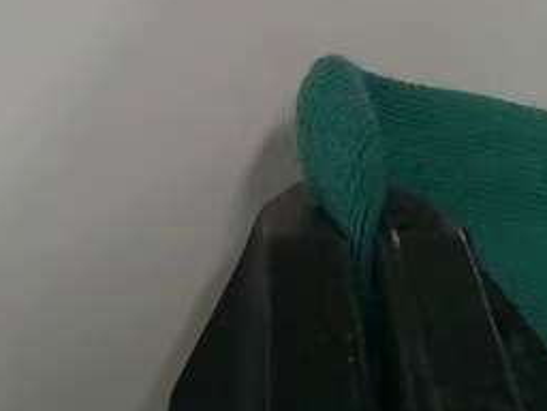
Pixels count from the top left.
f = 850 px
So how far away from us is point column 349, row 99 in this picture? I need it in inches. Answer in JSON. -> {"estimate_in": 3.6}
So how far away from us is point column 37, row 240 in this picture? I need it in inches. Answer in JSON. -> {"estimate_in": 3.8}
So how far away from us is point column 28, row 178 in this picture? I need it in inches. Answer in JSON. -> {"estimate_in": 3.9}
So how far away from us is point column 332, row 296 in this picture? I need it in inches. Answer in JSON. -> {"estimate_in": 2.8}
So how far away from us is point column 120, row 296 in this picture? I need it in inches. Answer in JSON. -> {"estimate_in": 3.8}
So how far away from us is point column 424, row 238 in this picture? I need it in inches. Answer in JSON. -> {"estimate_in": 2.9}
